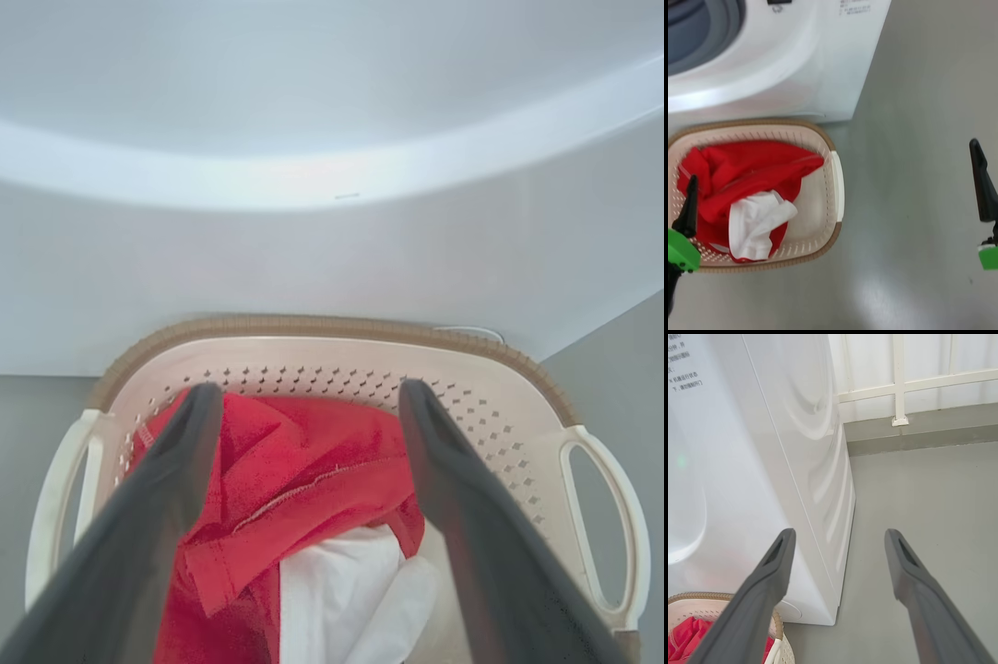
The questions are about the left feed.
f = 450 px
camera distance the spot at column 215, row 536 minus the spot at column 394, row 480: -4.8cm
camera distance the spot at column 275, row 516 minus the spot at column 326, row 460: -3.9cm
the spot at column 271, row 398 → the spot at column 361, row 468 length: 7.5cm
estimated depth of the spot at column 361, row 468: 28.6cm
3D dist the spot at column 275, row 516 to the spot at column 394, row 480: 8.2cm
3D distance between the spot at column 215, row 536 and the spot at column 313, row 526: 5.5cm
